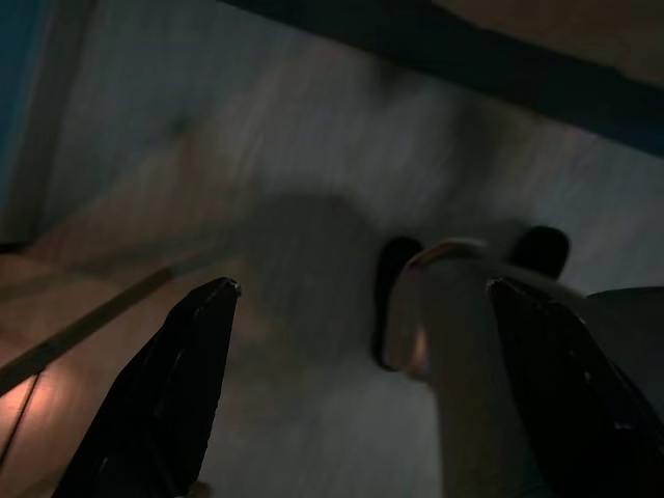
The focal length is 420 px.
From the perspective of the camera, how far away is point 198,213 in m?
0.611

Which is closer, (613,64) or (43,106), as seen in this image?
(613,64)

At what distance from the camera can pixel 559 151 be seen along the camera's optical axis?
580 mm

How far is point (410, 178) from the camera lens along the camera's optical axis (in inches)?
23.40

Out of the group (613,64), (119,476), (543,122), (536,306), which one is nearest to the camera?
(119,476)

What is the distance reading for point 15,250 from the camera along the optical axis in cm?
62.3

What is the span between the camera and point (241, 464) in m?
0.643

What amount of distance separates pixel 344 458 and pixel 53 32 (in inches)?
28.47

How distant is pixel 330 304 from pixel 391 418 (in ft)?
0.640

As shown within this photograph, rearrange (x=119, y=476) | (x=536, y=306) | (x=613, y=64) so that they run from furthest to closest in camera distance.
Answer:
1. (x=613, y=64)
2. (x=536, y=306)
3. (x=119, y=476)

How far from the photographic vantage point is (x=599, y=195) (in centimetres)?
58.4

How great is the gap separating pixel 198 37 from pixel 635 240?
0.675 metres

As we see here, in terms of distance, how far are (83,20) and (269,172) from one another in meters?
0.336

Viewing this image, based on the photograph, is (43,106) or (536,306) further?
(43,106)

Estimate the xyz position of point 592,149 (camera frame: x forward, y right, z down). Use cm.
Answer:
(57.8, 35.4, -13.9)

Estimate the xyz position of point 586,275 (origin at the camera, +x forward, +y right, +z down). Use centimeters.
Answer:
(59.6, 35.6, 3.6)

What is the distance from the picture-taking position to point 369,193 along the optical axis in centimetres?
59.9

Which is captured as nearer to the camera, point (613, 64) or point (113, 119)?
point (613, 64)

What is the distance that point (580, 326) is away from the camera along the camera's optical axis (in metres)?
0.083

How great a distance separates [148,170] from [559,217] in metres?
0.590

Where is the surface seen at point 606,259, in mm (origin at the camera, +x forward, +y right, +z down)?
(593, 382, 14)

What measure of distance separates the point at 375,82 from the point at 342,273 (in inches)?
10.67

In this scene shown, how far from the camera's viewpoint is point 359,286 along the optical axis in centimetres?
61.0
